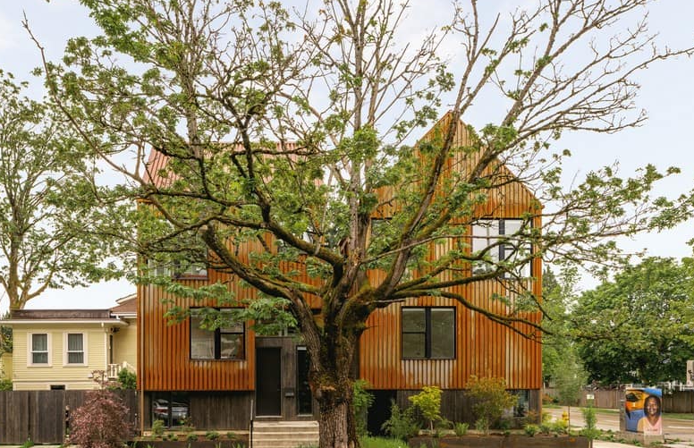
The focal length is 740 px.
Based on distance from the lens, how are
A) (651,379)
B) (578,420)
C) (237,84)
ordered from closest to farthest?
(237,84) < (578,420) < (651,379)

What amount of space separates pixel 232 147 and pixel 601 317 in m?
8.67

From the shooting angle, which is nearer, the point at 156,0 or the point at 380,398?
the point at 156,0

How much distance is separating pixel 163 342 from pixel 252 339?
257 centimetres

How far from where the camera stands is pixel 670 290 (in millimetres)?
46382

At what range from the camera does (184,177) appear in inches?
523

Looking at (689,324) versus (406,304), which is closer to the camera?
(406,304)

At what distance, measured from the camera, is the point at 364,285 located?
53.8 ft

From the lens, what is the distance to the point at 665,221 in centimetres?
1408

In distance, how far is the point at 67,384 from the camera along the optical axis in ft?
100

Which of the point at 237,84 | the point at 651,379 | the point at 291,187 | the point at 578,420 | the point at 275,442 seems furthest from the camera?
the point at 651,379

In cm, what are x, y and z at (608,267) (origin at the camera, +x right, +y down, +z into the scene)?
(512, 86, 1478)

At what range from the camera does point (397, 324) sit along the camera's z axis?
70.9ft

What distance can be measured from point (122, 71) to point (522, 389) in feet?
48.8

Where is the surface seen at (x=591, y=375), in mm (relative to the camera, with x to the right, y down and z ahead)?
(15177, 9405, 46681)

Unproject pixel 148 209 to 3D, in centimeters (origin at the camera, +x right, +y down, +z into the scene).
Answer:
(-405, -29, 1496)

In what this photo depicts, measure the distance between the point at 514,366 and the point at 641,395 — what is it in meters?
4.15

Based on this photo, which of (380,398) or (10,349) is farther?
(10,349)

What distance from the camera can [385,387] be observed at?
21319mm

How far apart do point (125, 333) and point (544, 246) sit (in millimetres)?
24861

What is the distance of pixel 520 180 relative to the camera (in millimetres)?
14478

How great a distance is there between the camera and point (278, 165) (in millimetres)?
13949

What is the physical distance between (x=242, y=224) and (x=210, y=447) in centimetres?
698
